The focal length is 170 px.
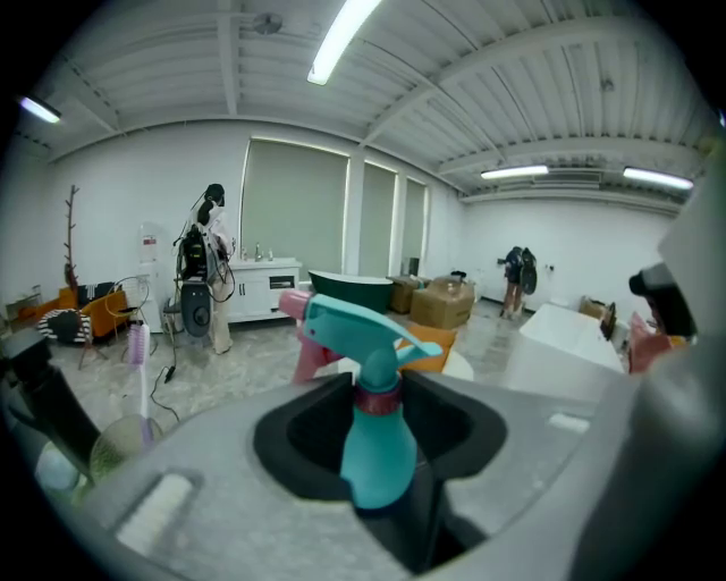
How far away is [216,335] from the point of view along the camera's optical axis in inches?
48.19

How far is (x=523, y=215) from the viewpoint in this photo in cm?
287.1

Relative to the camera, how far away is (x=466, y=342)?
184.2 centimetres

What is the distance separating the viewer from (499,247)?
11.224ft

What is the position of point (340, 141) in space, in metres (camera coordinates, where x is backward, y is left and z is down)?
(-2.160, 0.446, -2.267)

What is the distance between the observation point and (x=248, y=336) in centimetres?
159.7

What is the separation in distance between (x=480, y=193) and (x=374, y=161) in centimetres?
278.9

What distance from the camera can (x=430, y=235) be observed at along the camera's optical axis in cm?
348.1

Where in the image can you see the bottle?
(374, 437)

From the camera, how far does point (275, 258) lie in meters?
2.159

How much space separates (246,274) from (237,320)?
0.533m

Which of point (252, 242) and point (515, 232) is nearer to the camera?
point (252, 242)

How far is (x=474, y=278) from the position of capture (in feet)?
11.671

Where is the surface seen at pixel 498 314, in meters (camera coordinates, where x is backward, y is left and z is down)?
(-2.744, -2.406, 0.516)

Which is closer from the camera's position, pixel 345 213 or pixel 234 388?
pixel 234 388

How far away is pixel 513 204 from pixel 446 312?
3382 millimetres

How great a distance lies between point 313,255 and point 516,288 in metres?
3.477

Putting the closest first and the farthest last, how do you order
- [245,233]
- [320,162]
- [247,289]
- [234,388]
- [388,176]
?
1. [234,388]
2. [247,289]
3. [245,233]
4. [320,162]
5. [388,176]
